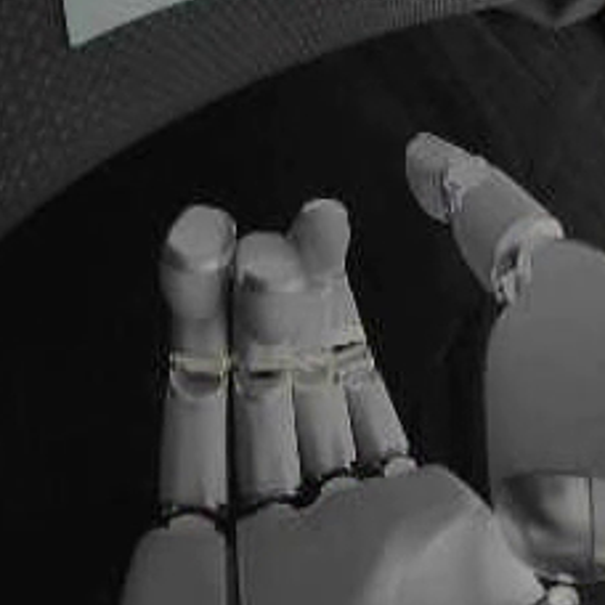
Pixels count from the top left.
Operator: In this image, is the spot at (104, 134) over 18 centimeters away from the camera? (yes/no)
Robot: yes
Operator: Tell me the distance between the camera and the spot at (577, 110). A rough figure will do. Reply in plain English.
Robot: It's 121 centimeters away.
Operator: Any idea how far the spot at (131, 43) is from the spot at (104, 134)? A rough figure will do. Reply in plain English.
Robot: Looks like 6 centimeters.
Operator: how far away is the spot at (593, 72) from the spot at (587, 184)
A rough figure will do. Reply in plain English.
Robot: Around 82 centimeters.
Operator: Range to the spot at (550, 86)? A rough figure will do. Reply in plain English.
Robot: Approximately 116 centimeters.
